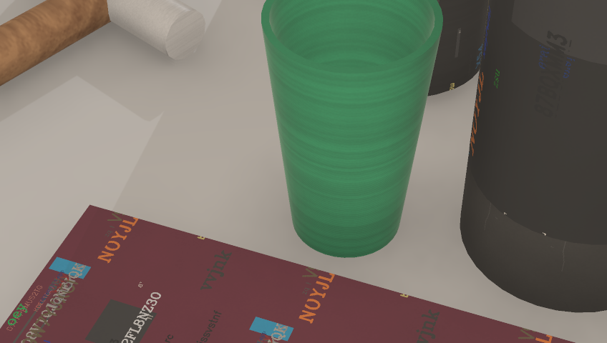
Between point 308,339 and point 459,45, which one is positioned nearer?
point 308,339

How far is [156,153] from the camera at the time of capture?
0.51 meters

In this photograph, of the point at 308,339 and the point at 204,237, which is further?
the point at 204,237

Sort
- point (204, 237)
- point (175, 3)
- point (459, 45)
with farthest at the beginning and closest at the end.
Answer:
point (175, 3), point (459, 45), point (204, 237)

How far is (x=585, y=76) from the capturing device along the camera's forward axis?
363 mm

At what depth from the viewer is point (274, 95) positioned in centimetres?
42.0

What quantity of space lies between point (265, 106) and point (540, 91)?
18.4 centimetres

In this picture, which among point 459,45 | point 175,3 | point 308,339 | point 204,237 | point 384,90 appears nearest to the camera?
point 384,90

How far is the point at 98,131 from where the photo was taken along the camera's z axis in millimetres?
521

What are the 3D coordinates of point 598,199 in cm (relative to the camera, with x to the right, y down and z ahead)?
(10.5, 1.0, 39.7)

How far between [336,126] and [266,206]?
9.2 cm

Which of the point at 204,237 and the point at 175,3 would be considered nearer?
the point at 204,237

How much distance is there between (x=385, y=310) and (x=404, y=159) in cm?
5.8

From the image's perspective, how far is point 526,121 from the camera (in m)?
0.39

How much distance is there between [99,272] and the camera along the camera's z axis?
44.1 cm

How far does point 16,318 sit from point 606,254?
22.4cm

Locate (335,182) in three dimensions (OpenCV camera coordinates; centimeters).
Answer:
(1.2, 0.4, 42.7)

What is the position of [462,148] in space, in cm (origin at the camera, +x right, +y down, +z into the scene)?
(7.3, -1.1, 51.1)

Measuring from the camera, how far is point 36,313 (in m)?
0.43

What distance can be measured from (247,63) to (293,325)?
0.579 ft

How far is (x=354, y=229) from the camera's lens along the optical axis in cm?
44.9

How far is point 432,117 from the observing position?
52.6cm

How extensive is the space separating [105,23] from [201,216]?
14.4 cm
